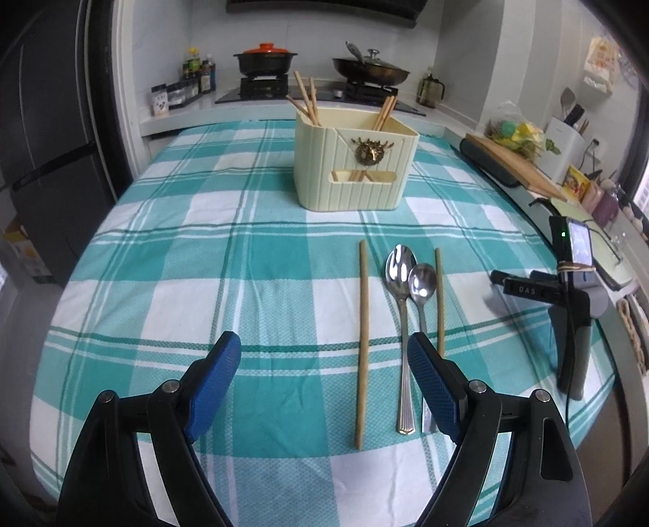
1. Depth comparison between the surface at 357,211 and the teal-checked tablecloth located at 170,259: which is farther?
the surface at 357,211
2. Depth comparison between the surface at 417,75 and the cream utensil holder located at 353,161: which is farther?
the surface at 417,75
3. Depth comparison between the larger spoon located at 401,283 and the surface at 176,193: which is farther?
the surface at 176,193
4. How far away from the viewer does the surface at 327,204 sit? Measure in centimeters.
33.2 centimeters
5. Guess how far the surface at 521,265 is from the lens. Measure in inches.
12.3 inches
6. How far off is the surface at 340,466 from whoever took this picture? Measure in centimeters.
14.0 centimeters
